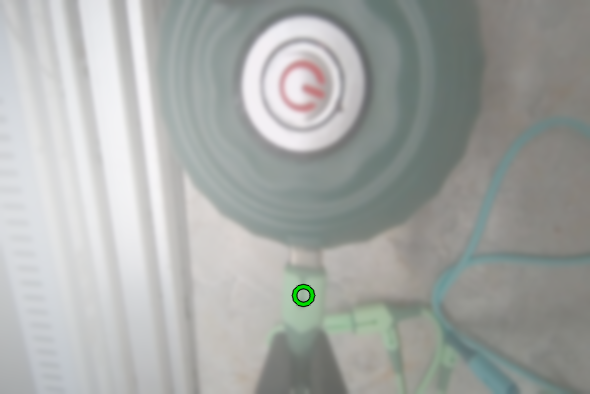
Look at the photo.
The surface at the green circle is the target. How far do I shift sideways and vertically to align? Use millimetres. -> right by 1 mm; up by 23 mm
